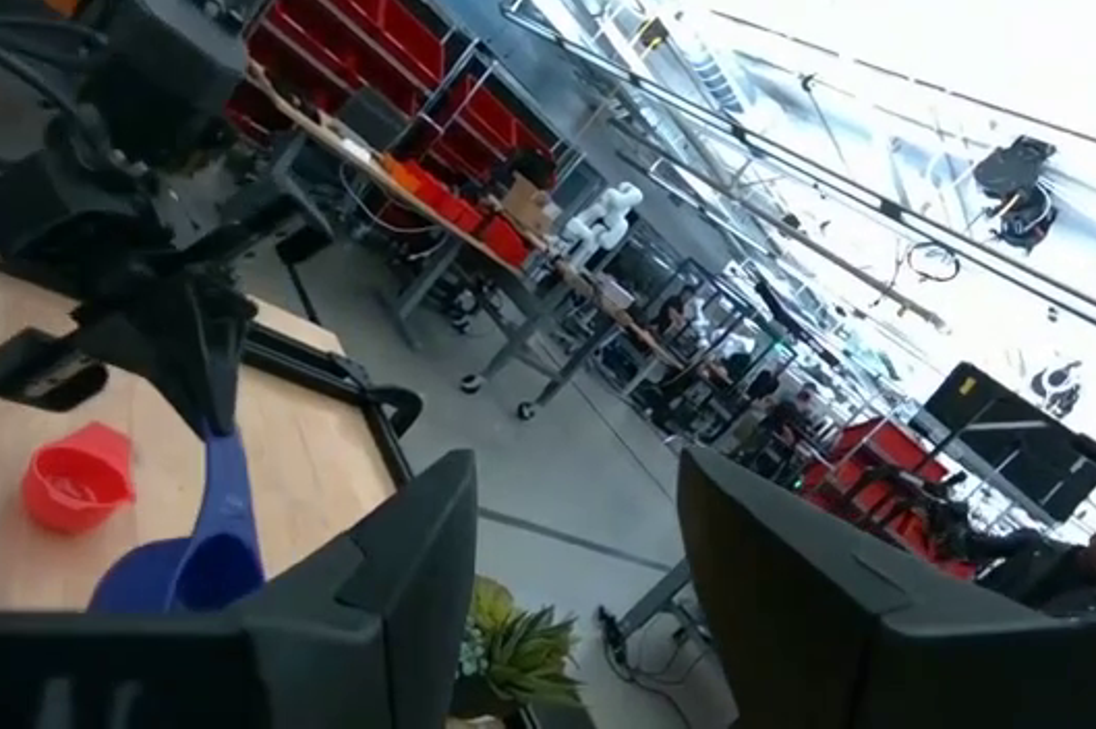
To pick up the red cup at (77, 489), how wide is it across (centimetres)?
About 7.1 cm.
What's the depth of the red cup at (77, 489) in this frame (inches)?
About 17.0 in.
